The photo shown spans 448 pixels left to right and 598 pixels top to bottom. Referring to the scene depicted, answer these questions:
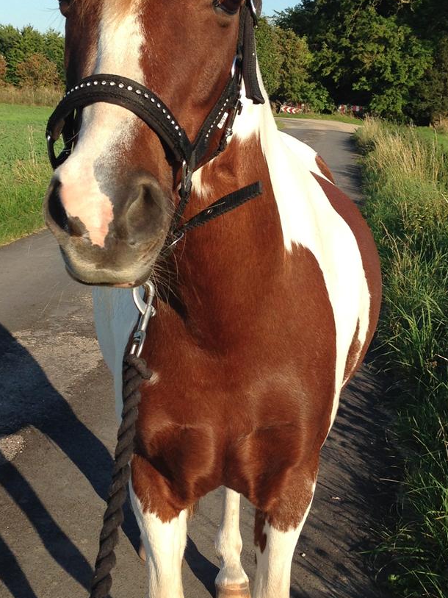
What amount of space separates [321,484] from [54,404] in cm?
212

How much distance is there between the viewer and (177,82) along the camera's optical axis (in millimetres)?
1697

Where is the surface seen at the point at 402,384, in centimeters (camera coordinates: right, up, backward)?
(139, -66, -588)

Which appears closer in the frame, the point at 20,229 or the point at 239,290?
the point at 239,290

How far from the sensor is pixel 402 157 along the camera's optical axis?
1613cm

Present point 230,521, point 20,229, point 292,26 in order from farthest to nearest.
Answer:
point 292,26, point 20,229, point 230,521

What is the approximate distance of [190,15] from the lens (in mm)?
1720

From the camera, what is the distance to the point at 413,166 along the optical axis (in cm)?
1472

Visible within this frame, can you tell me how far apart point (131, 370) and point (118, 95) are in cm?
87

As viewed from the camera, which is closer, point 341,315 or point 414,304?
point 341,315

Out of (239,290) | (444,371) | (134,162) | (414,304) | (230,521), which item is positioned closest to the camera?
(134,162)

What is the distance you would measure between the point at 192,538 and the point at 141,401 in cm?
199

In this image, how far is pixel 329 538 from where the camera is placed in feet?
13.1

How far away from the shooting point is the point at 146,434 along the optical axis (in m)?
2.26

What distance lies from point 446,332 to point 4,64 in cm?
7694

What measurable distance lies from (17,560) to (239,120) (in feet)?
8.78

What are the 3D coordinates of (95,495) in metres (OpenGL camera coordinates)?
(-0.74, -1.13, -4.41)

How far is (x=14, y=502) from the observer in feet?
14.1

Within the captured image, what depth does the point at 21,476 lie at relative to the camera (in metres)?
4.59

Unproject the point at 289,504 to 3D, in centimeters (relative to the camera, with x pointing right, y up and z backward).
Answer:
(21, -64, -238)

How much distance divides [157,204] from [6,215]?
10719 mm

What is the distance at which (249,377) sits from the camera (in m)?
2.18

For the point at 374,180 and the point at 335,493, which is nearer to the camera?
the point at 335,493
